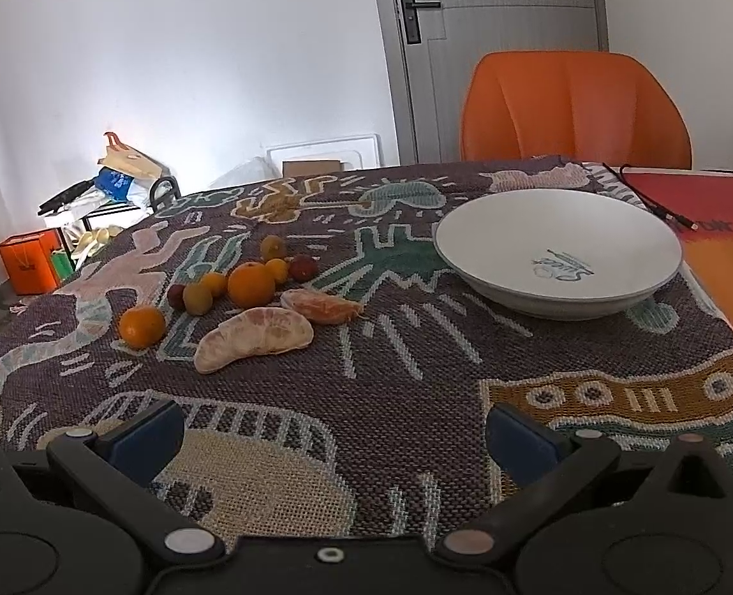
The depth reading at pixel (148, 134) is 191cm.
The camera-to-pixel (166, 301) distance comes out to 42cm.
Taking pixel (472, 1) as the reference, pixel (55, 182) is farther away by 57cm.
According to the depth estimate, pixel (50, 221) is 196cm from the camera.
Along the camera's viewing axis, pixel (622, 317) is 31cm out.
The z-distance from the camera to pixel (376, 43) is 163cm.
